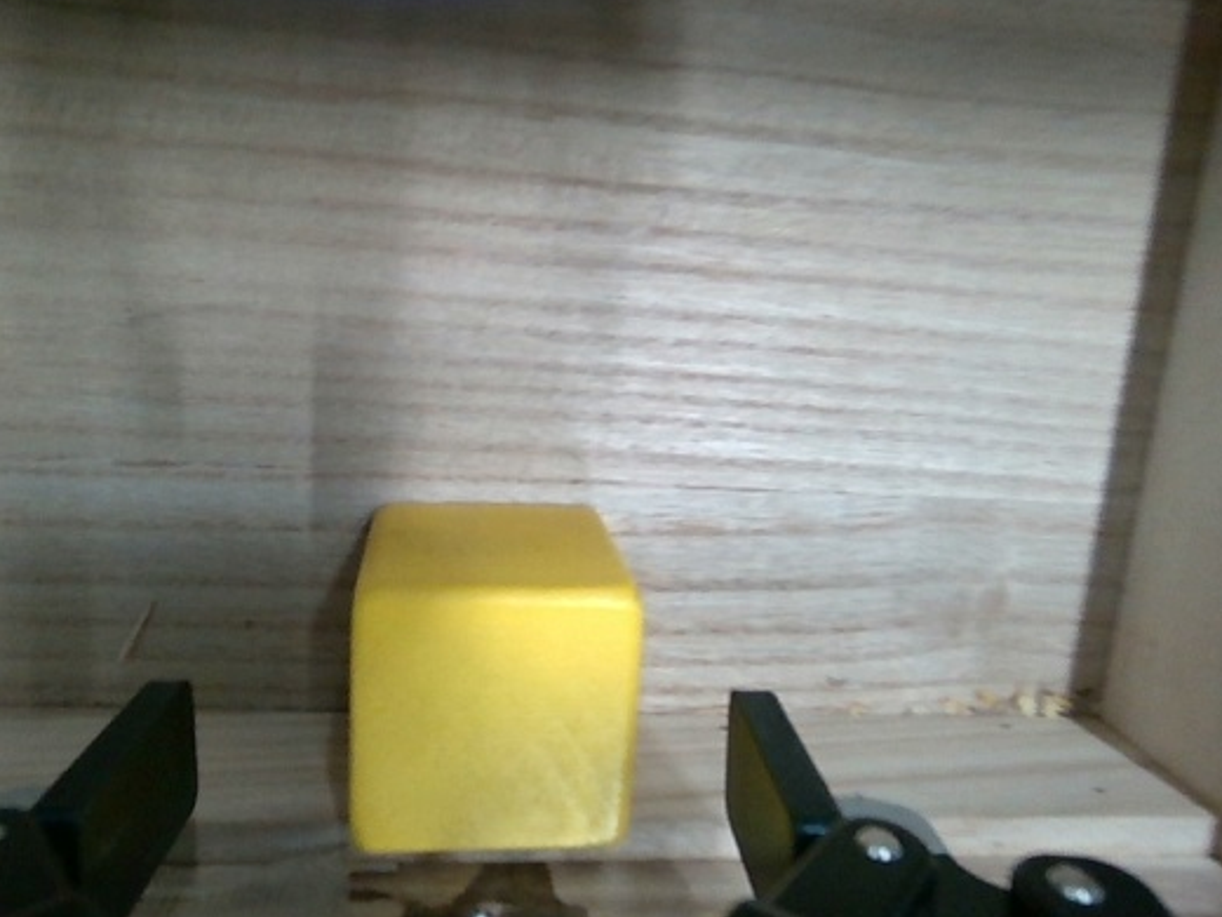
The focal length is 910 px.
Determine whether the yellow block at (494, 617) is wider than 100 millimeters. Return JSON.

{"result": false}

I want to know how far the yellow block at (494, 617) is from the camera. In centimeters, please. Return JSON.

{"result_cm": 15.0}

